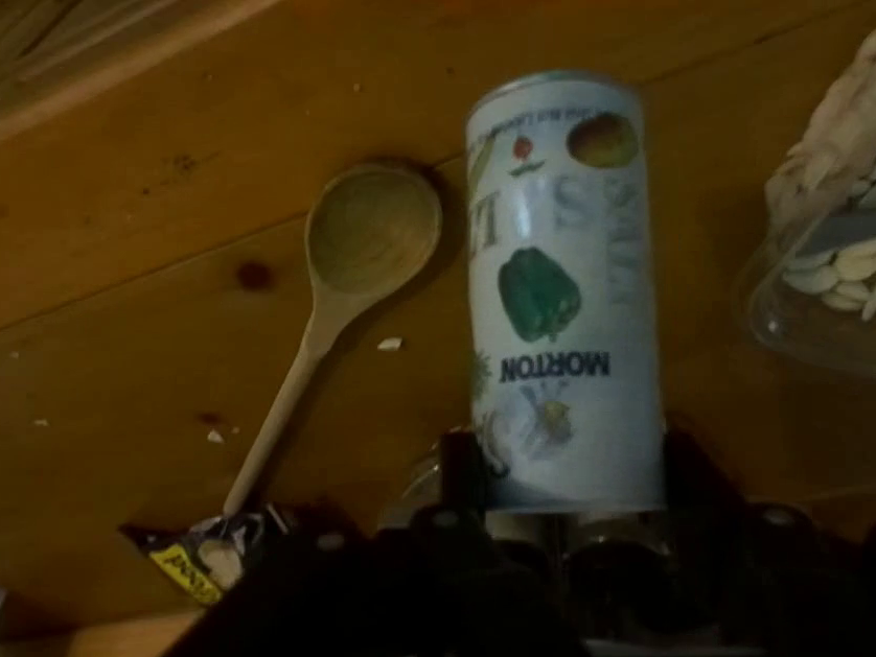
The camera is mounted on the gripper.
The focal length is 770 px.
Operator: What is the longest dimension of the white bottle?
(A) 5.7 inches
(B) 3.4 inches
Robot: (B) 3.4 inches
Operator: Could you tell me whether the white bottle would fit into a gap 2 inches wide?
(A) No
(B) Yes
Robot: (B) Yes
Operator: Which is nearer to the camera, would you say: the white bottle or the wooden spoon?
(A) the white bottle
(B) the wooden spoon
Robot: (A) the white bottle
